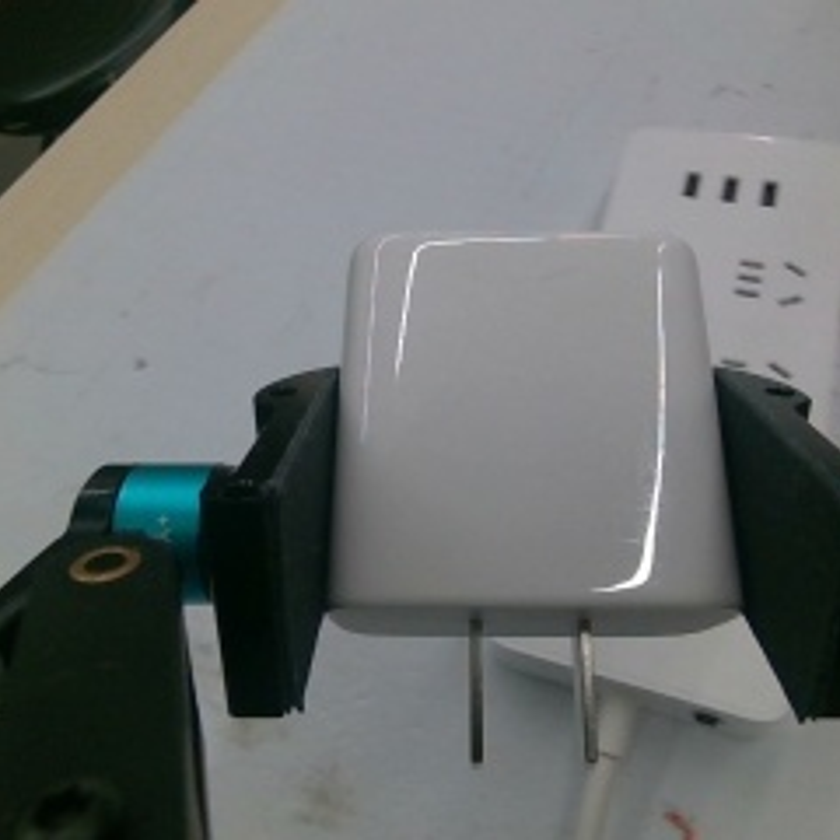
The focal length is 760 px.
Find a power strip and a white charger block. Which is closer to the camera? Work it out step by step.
Power strip: at (740, 194), depth ≈ 28.2 cm
White charger block: at (533, 488), depth ≈ 9.5 cm
Compare the depths: 9.5 < 28.2
Closer: white charger block
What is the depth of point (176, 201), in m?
0.377
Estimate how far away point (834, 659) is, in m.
0.076
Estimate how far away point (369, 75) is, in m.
0.399
